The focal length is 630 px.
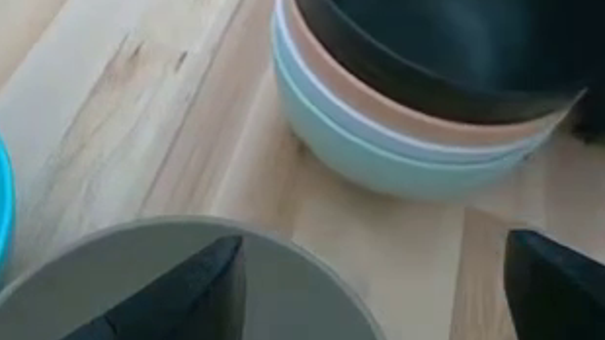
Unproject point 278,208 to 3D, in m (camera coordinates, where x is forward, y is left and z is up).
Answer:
(0.333, 0.013, -0.020)

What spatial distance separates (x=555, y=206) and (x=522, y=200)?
0.80 inches

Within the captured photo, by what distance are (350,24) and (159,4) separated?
0.20 m

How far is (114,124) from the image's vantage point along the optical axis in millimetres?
346

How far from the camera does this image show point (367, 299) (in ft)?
1.03

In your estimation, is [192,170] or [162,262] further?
[192,170]

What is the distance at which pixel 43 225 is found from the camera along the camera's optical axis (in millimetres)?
307

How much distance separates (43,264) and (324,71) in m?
0.13

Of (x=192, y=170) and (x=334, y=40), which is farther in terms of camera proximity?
(x=192, y=170)

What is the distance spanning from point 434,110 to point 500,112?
0.085 feet

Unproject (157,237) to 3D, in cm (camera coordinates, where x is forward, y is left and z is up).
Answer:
(23.8, 5.4, -2.5)

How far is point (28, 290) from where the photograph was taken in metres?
0.22

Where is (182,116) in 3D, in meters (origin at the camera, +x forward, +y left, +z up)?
(0.356, 0.067, 0.030)

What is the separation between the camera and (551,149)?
1.271 ft

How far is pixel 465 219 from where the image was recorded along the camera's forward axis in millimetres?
348

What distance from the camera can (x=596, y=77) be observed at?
254 millimetres

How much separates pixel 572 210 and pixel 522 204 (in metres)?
0.03

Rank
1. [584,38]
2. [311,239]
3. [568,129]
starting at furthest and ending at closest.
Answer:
[568,129]
[311,239]
[584,38]

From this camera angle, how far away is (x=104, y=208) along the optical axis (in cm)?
31.8

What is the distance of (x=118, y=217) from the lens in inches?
12.45

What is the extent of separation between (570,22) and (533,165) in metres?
0.11

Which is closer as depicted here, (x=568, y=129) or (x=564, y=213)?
(x=564, y=213)

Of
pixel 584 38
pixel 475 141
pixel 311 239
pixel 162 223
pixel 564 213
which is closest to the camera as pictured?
pixel 162 223
